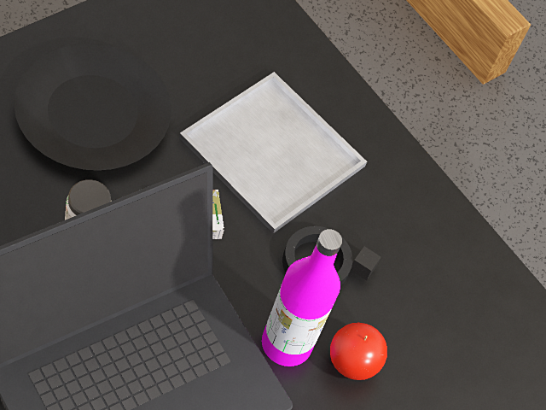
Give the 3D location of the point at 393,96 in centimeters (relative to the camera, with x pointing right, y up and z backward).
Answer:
(30.3, 27.1, -325.0)

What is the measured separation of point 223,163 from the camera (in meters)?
2.04

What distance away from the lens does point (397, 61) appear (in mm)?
3314

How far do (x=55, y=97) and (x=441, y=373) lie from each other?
739 millimetres

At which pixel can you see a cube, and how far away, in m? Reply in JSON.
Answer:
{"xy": [365, 263], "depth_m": 1.958}

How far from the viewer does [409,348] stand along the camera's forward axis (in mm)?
1930

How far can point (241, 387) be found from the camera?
1.83 meters

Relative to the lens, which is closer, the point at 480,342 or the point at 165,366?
the point at 165,366

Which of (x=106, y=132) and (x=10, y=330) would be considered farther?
(x=106, y=132)

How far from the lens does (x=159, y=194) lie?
1746 mm

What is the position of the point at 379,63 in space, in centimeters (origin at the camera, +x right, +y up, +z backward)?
(27.1, 36.0, -329.9)

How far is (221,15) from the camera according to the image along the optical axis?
7.233ft

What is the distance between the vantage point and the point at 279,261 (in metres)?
1.97

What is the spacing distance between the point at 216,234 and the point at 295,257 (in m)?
0.13

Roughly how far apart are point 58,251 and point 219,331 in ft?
0.96

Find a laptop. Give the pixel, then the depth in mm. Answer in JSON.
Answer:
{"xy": [128, 312], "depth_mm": 1866}

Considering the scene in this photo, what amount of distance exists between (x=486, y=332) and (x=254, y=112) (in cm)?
51.3

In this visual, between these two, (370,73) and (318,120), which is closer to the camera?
(318,120)

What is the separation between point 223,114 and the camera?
2.09m
